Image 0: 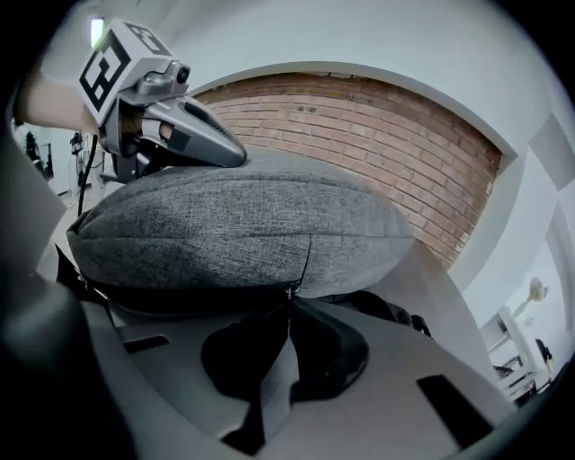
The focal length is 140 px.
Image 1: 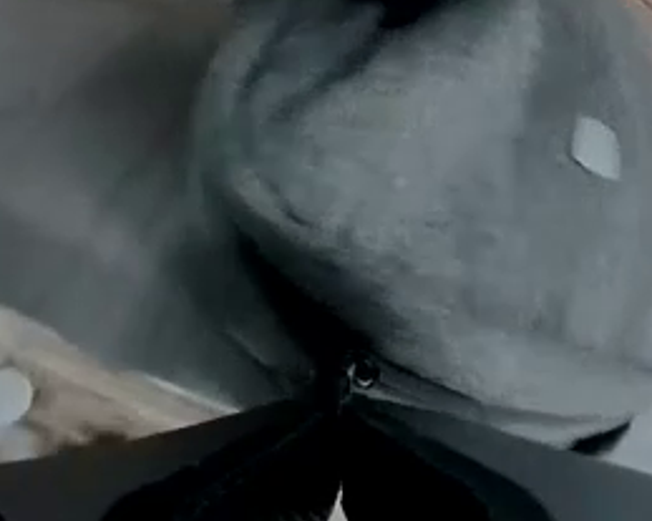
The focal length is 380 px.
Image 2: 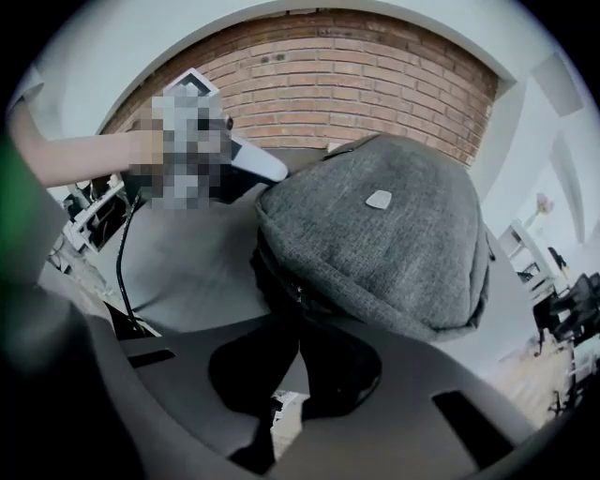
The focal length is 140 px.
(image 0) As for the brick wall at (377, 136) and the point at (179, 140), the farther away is the brick wall at (377, 136).
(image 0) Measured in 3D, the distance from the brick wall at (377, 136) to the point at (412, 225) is 46.9 centimeters.
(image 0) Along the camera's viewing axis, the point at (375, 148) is 52.6 centimeters out.
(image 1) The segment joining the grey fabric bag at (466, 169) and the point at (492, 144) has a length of 1.7 centimeters.
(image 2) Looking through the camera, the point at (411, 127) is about 44.3 centimeters away.
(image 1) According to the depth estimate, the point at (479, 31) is 13.0 centimeters from the camera.
